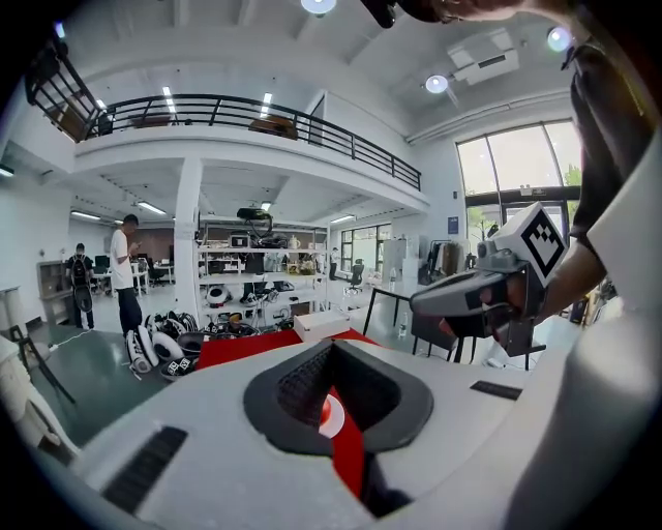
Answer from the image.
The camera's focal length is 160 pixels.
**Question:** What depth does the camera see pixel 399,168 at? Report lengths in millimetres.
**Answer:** Pixel 399,168 sits about 3615 millimetres away.

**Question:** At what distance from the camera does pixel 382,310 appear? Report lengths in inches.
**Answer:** Estimated at 122.4 inches.

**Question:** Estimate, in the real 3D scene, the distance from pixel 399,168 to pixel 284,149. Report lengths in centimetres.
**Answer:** Looks like 313.4 centimetres.

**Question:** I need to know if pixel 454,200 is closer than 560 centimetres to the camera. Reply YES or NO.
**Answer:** YES

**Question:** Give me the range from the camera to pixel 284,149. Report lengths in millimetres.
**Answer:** The depth is 1954 millimetres.

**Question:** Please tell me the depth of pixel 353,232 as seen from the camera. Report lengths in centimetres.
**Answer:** Somewhere near 625.3 centimetres.

